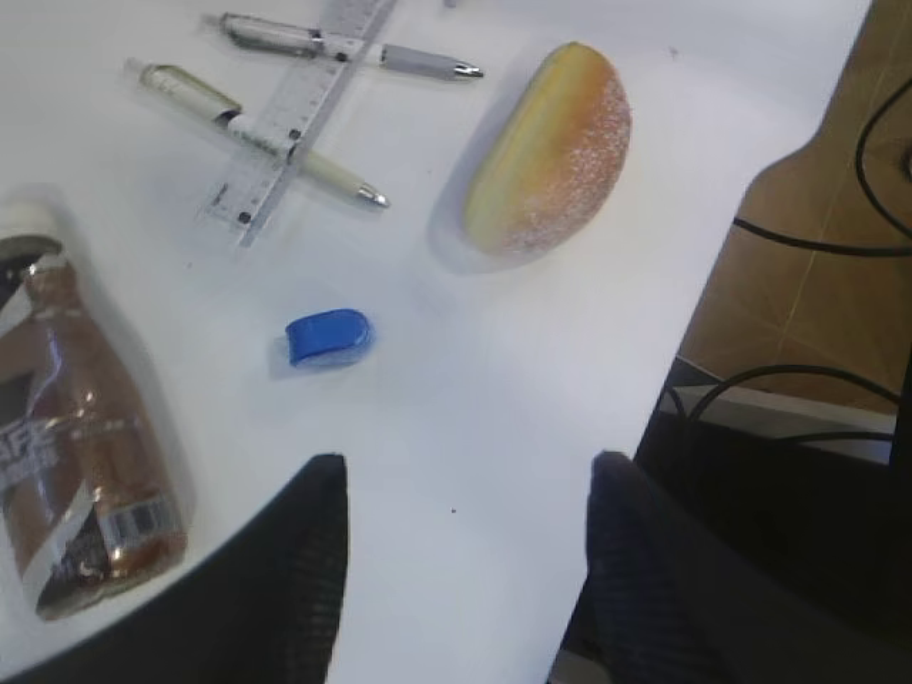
(1) For someone behind the camera facing the same way, is the coffee on their right-hand side?
Solution: no
(2) If the gripper's shell got scuffed by the coffee, which side, right or left in the camera's view, would the scuff most likely be on?
Solution: left
